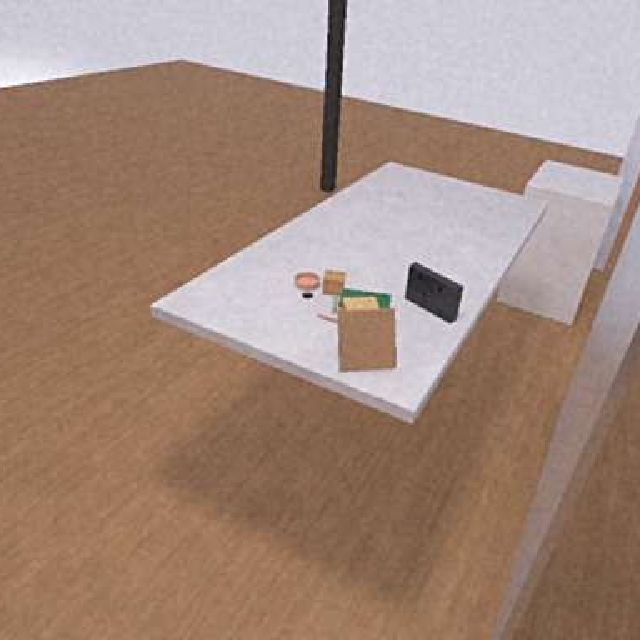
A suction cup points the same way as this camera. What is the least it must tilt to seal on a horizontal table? 56°
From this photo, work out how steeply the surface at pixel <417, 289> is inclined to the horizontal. 90°
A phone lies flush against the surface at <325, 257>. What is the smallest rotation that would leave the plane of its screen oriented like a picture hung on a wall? 90°
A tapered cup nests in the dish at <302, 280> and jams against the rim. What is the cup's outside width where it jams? 5 cm
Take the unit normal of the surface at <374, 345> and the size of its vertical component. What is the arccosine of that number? 59°
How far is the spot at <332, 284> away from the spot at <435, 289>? 21 cm
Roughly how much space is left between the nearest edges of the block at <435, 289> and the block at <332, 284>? 13 cm
